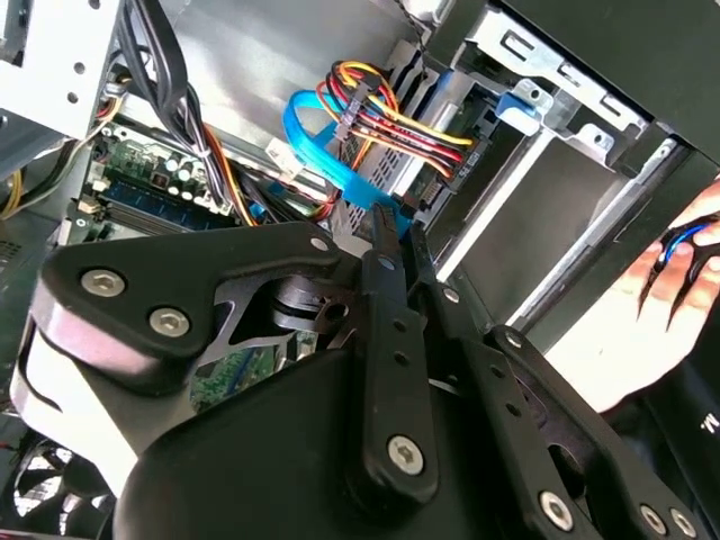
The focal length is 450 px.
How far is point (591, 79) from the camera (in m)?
0.154
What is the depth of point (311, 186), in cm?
29.8
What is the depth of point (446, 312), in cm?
11.9
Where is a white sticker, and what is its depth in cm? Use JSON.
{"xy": [278, 151], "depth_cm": 27.0}
